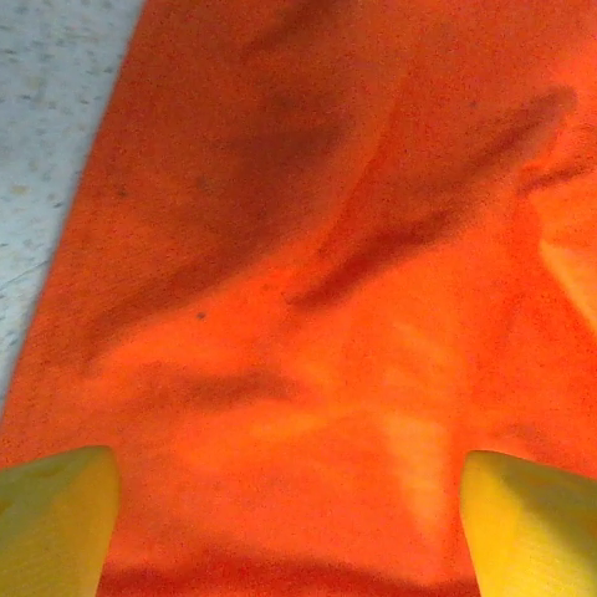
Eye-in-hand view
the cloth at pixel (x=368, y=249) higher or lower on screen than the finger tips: Higher
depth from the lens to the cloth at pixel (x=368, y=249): 0.187 meters
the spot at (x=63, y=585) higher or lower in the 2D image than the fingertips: Lower
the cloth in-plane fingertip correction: Right by 0.030 meters and up by 0.005 meters
